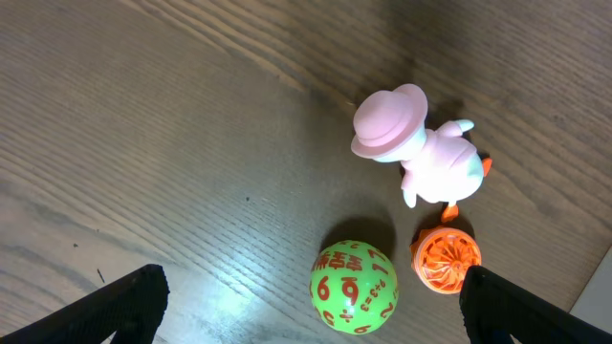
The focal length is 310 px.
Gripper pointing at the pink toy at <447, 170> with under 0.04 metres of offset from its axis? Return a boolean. false
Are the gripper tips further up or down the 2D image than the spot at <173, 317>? In the 2D image, the gripper tips appear further up.
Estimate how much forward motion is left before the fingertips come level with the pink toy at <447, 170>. 13.0 centimetres or so.
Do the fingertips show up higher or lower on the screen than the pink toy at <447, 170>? In the image, the fingertips appear lower than the pink toy at <447, 170>.
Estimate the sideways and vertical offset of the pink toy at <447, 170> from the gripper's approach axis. The gripper should go 10.1 centimetres right and 2.5 centimetres down.
